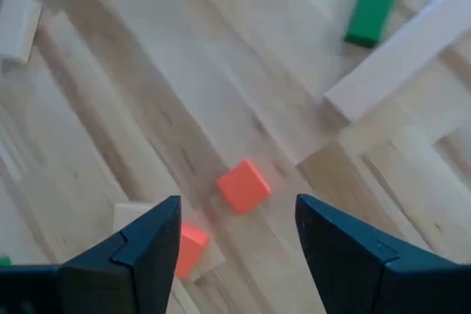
Sweeping your gaze up the frame from its lower edge, which would you notice first, the green block at pixel (371,13) or the red-orange cube at pixel (242,186)? The red-orange cube.
Using top-left origin pixel coordinates, which of the red-orange cube at pixel (242,186) or the green block at pixel (371,13) has the minimum vertical coordinate? The green block.
Were the green block at pixel (371,13) and the red-orange cube at pixel (242,186) swapped, would the camera then see the red-orange cube at pixel (242,186) to the left or right of the green block at pixel (371,13)? Right.
